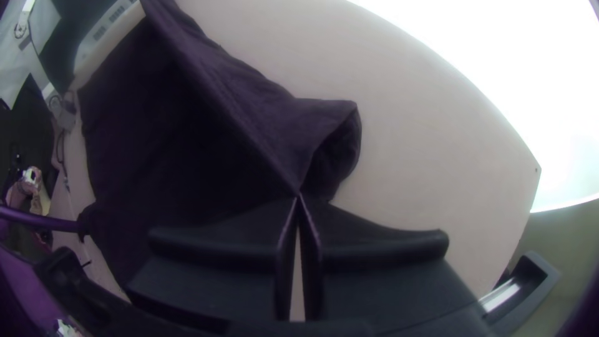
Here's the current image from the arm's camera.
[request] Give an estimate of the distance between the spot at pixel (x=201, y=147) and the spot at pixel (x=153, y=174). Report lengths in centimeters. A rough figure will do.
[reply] approx 9cm
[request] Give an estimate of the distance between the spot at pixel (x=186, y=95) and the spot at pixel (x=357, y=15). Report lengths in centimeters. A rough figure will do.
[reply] approx 31cm
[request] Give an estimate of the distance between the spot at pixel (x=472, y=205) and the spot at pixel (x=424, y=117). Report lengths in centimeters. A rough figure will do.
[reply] approx 14cm
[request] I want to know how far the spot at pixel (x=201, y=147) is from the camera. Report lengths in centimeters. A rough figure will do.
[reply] Maybe 26cm.
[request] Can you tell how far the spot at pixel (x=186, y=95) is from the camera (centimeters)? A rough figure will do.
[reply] Around 28cm.
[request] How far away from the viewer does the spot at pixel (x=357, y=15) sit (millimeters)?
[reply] Roughly 316mm from the viewpoint.
